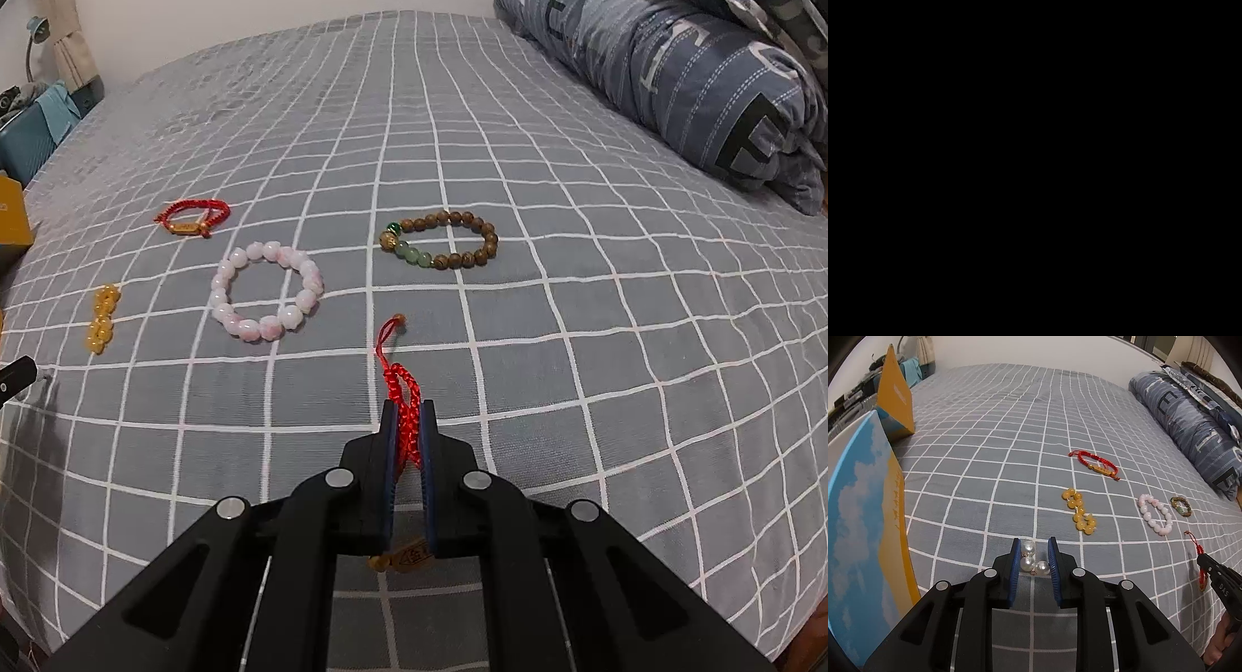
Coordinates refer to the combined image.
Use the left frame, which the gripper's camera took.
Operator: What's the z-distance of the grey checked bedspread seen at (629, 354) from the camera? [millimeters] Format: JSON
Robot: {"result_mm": 161}
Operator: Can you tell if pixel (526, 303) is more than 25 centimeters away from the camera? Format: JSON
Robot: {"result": false}
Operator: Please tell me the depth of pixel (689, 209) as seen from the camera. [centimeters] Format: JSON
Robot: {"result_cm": 22.4}
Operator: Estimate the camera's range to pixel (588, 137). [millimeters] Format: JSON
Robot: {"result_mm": 318}
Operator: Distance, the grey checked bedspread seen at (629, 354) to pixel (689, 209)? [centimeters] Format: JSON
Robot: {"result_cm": 19.2}
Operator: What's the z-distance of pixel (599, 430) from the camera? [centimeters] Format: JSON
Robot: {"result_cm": 14.1}
